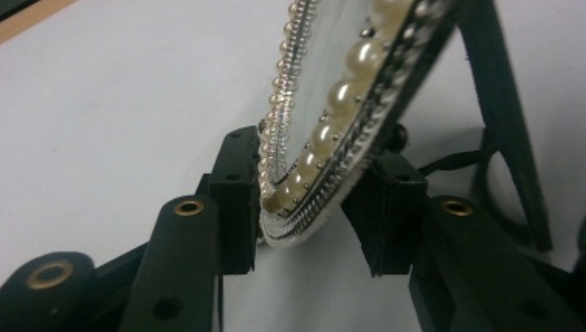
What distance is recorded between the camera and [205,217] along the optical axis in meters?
0.07

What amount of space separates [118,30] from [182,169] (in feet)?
0.55

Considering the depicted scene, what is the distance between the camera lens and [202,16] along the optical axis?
0.26 m

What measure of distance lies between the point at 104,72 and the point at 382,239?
0.738ft

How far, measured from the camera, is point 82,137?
0.19 metres

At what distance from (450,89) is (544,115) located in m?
0.05

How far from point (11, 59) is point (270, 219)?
0.28 metres

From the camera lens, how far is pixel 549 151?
157 mm

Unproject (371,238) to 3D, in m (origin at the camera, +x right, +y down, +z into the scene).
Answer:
(0.021, 0.019, 0.091)

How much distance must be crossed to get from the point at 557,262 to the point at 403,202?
0.08 metres

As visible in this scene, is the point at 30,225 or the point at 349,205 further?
the point at 30,225

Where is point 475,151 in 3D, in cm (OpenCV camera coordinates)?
(8.6, -0.7, 16.1)

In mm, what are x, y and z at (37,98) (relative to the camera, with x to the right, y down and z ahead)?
(-169, -45, 216)

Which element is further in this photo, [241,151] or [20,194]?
[20,194]

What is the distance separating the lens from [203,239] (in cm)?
6.6

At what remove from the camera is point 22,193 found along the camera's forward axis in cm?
16.8

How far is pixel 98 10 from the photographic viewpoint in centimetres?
28.7

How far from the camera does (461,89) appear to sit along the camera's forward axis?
189 mm

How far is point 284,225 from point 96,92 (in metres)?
0.19

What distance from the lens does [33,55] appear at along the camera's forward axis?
251 millimetres

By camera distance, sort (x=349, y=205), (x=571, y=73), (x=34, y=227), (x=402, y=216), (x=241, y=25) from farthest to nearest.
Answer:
(x=241, y=25) → (x=571, y=73) → (x=34, y=227) → (x=349, y=205) → (x=402, y=216)

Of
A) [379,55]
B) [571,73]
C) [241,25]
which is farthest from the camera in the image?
[241,25]
